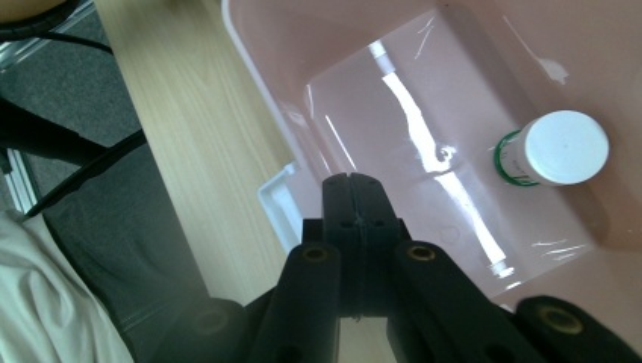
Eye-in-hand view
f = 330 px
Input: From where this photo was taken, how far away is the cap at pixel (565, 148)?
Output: 0.176 meters
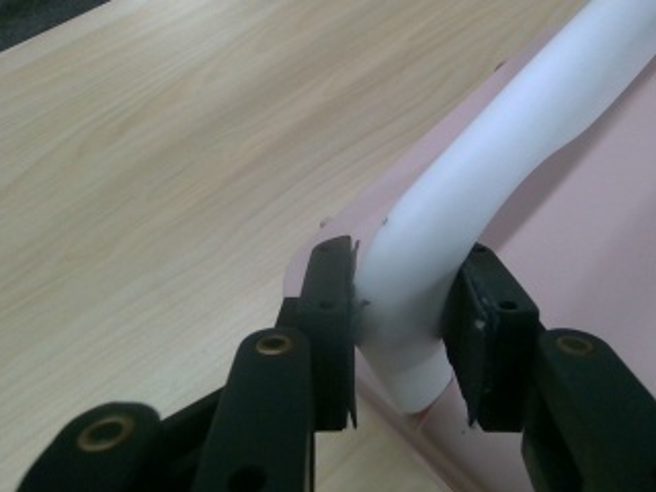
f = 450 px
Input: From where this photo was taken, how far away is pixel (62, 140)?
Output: 0.347 meters
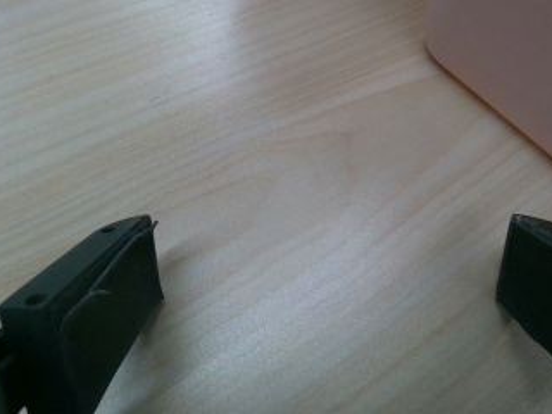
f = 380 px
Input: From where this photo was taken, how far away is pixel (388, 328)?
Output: 0.095 meters
